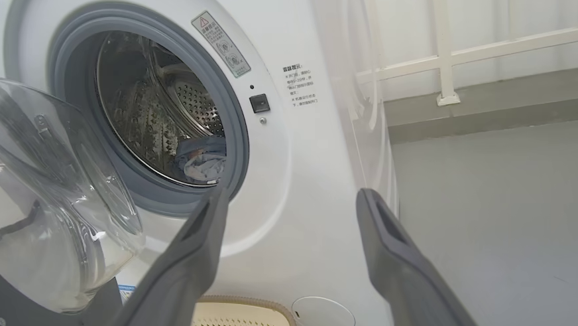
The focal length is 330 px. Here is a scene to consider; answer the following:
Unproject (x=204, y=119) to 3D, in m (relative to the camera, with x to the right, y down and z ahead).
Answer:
(-0.236, -0.121, 0.897)

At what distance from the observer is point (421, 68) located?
1207 mm

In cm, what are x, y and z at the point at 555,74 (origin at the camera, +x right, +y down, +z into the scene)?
(94.9, -31.7, 115.4)

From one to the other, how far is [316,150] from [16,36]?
1.578ft

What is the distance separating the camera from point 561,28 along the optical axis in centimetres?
105.4

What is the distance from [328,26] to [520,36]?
1080mm

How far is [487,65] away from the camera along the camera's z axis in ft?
3.95

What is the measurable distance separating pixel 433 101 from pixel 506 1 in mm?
382

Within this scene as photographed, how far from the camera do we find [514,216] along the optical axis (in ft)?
2.44

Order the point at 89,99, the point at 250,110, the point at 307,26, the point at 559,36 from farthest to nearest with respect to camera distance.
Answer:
1. the point at 559,36
2. the point at 89,99
3. the point at 250,110
4. the point at 307,26

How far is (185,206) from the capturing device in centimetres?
54.5

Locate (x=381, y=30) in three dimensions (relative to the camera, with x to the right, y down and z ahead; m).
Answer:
(0.337, -0.485, 1.207)

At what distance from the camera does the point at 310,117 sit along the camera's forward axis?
14.98 inches

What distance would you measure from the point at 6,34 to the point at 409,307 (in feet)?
2.07

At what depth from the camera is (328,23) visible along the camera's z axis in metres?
0.36

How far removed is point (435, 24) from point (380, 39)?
0.618ft

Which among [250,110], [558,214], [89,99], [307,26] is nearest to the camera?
[307,26]

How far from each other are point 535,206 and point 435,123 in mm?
457

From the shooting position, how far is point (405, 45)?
47.71 inches

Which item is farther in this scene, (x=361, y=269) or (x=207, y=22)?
(x=361, y=269)

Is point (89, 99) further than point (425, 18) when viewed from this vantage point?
No

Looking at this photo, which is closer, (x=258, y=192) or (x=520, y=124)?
(x=258, y=192)

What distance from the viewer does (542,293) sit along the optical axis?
0.56 m
